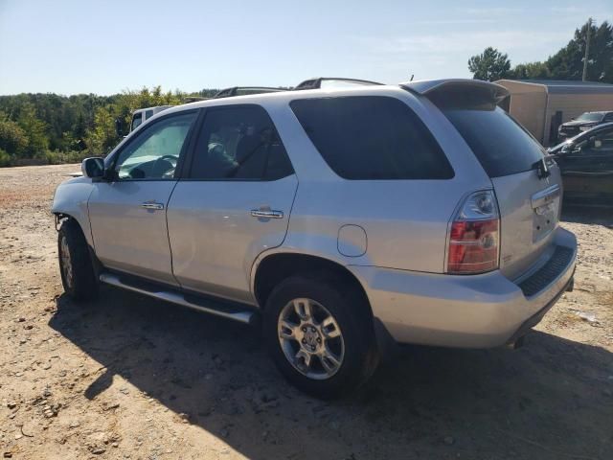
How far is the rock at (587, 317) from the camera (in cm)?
417.2
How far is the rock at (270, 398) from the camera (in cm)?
311.3
